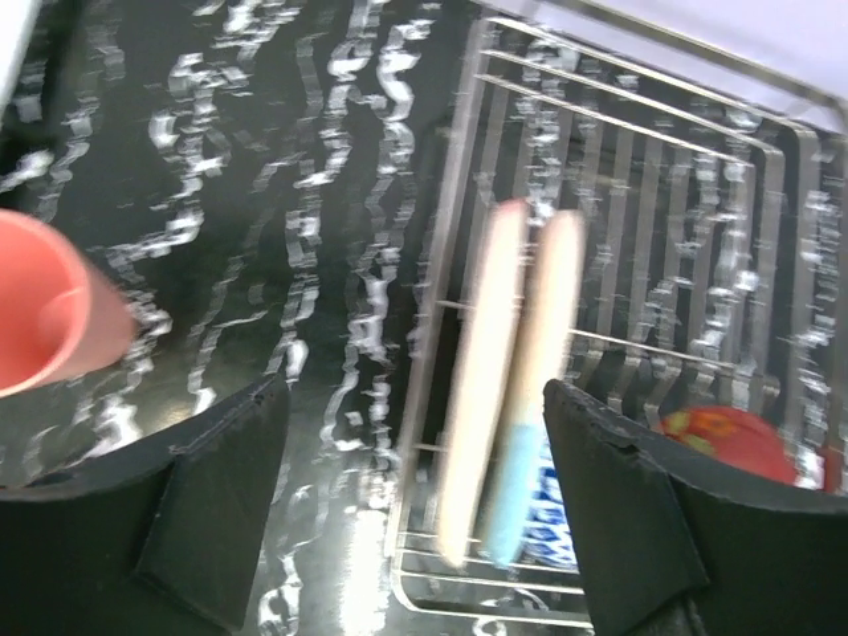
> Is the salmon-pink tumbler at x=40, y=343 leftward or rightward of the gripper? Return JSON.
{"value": "left"}
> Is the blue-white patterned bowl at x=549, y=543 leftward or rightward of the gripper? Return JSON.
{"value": "right"}
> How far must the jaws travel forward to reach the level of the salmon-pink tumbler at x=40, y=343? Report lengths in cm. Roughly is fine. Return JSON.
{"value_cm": 13}
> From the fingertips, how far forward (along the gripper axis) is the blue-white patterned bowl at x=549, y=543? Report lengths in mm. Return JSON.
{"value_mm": 21}
